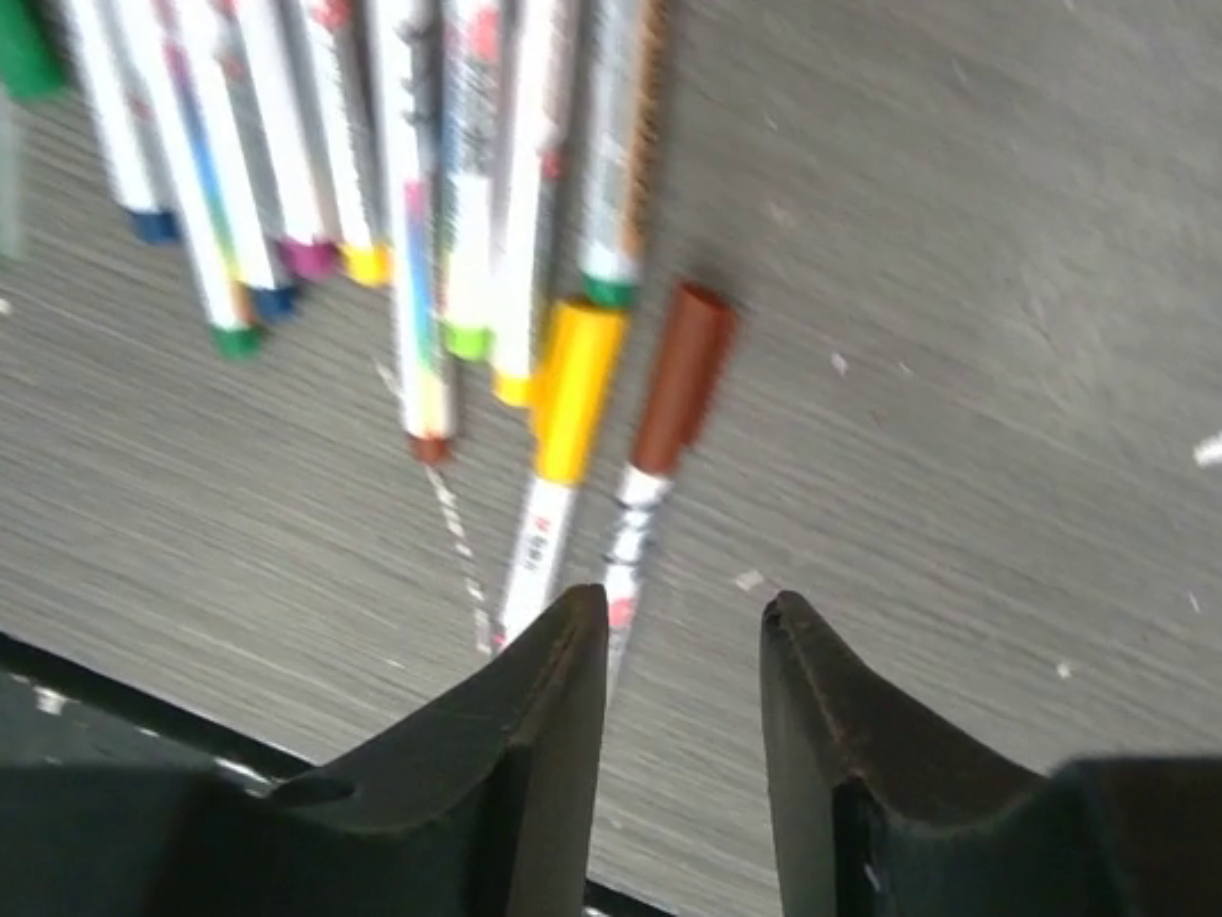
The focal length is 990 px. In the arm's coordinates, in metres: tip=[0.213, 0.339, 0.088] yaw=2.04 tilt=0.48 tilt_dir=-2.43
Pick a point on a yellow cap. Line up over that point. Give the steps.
Yellow cap: pixel (591, 329)
Where the gripper would land: (726, 434)
Offset right in the picture ≈ -0.026 m
Offset up in the picture ≈ 0.026 m
Picture right, in the arm's axes = (cos(yaw), sin(yaw)) = (cos(2.04), sin(2.04)) = (-0.452, 0.892)
Picture up, in the arm's axes = (-sin(yaw), cos(yaw)) = (-0.892, -0.452)
Move = offset right × picture right + offset up × picture up = -0.026 × (-0.452, 0.892) + 0.026 × (-0.892, -0.452) = (-0.011, -0.035) m
Target = tip + move = (0.213, 0.339) + (-0.011, -0.035) = (0.202, 0.304) m
Distance to move = √((-0.011)² + (-0.035)²) = 0.037 m
Lined up before the move (within 0.02 m)? 0.037 ≥ 0.02, so no
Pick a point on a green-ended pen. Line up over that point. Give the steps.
Green-ended pen: pixel (632, 165)
Where the gripper would land: (726, 434)
Offset right in the picture ≈ -0.017 m
Offset up in the picture ≈ 0.058 m
Picture right, in the arm's axes = (cos(yaw), sin(yaw)) = (cos(2.04), sin(2.04)) = (-0.452, 0.892)
Picture up, in the arm's axes = (-sin(yaw), cos(yaw)) = (-0.892, -0.452)
Move = offset right × picture right + offset up × picture up = -0.017 × (-0.452, 0.892) + 0.058 × (-0.892, -0.452) = (-0.044, -0.041) m
Target = tip + move = (0.213, 0.339) + (-0.044, -0.041) = (0.169, 0.298) m
Distance to move = √((-0.044)² + (-0.041)²) = 0.060 m
Lined up before the move (within 0.02 m)? 0.060 ≥ 0.02, so no
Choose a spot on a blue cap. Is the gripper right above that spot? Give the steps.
Blue cap: pixel (156, 226)
Where the gripper would land: (726, 434)
Offset right in the picture ≈ -0.118 m
Offset up in the picture ≈ 0.045 m
Picture right, in the arm's axes = (cos(yaw), sin(yaw)) = (cos(2.04), sin(2.04)) = (-0.452, 0.892)
Picture up, in the arm's axes = (-sin(yaw), cos(yaw)) = (-0.892, -0.452)
Move = offset right × picture right + offset up × picture up = -0.118 × (-0.452, 0.892) + 0.045 × (-0.892, -0.452) = (0.013, -0.126) m
Target = tip + move = (0.213, 0.339) + (0.013, -0.126) = (0.226, 0.213) m
Distance to move = √(0.013² + (-0.126)²) = 0.127 m
Lined up (within 0.02 m)? 0.127 ≥ 0.02, so no
